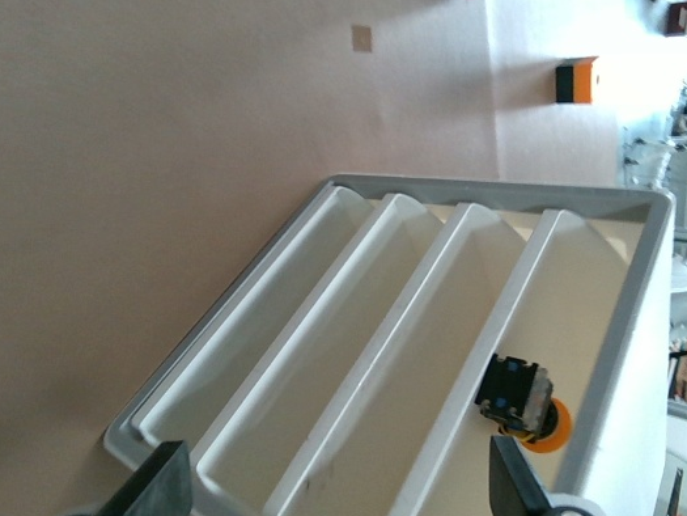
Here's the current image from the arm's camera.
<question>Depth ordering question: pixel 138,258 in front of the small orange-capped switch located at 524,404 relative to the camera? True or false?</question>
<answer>false</answer>
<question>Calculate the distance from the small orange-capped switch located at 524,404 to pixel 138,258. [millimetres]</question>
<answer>262 mm</answer>
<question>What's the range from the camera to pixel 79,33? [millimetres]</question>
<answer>303 mm</answer>
